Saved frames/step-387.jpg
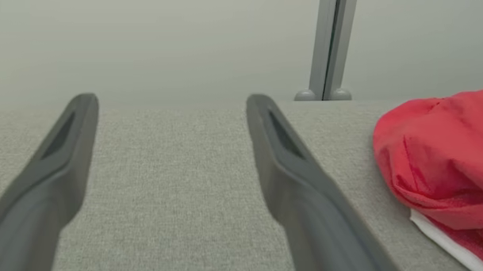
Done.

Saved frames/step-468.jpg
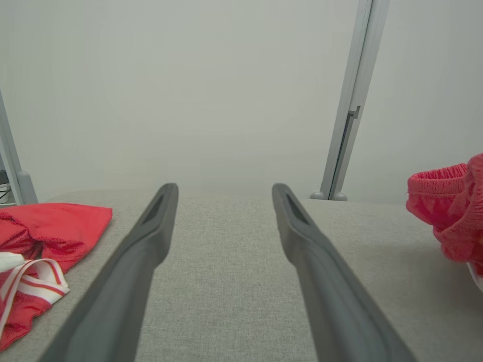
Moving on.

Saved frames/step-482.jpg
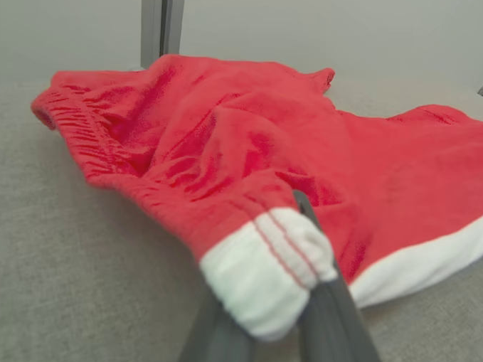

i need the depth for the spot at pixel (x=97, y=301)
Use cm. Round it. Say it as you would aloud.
Fifteen centimetres
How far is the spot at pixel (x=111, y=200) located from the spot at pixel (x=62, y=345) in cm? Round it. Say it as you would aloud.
Seven centimetres
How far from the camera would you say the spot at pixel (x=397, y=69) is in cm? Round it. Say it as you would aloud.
Eighty-two centimetres
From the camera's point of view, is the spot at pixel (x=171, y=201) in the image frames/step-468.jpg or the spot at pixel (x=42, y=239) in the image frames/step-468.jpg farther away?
The spot at pixel (x=42, y=239) in the image frames/step-468.jpg
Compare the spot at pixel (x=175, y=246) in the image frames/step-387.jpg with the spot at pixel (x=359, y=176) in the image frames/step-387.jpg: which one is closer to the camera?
The spot at pixel (x=175, y=246) in the image frames/step-387.jpg
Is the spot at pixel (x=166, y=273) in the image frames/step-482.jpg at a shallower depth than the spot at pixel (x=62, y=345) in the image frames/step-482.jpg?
Nope
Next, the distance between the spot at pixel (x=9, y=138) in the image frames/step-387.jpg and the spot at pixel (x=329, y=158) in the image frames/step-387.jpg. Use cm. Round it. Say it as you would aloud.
Thirty-two centimetres
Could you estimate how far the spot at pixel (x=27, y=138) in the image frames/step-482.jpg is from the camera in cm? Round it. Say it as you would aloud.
Twenty-two centimetres
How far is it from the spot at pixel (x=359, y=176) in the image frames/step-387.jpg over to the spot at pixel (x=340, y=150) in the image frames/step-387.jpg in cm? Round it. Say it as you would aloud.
Four centimetres
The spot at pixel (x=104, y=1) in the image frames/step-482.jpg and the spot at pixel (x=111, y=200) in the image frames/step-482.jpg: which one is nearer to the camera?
The spot at pixel (x=111, y=200) in the image frames/step-482.jpg
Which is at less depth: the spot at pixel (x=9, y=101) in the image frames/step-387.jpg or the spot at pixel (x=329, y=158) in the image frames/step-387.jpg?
The spot at pixel (x=329, y=158) in the image frames/step-387.jpg
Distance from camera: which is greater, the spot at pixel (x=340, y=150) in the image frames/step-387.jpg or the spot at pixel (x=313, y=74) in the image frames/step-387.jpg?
The spot at pixel (x=313, y=74) in the image frames/step-387.jpg
